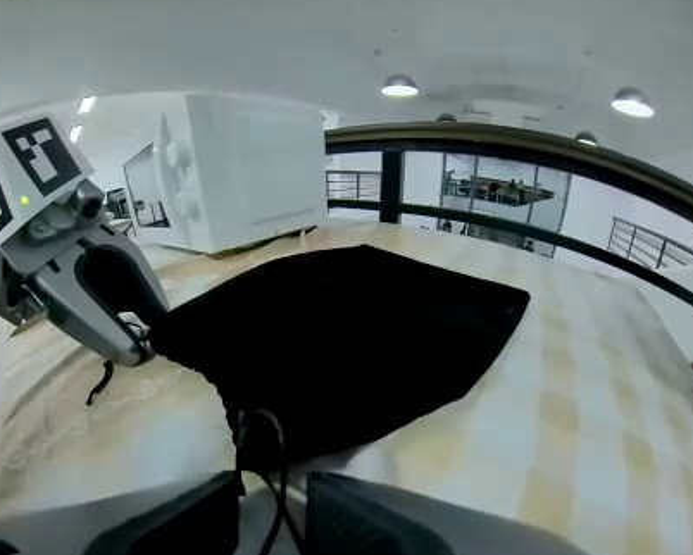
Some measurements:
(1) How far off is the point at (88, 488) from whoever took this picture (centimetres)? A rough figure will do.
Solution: I'd estimate 6cm.
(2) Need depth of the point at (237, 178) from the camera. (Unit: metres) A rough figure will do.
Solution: It's 0.38m away.
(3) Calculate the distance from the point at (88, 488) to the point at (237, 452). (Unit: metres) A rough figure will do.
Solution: Somewhere around 0.08m.
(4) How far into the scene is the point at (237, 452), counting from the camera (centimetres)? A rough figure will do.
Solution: Approximately 10cm.
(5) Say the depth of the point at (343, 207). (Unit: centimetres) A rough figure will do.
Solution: 92cm from the camera.
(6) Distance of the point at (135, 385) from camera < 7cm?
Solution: No
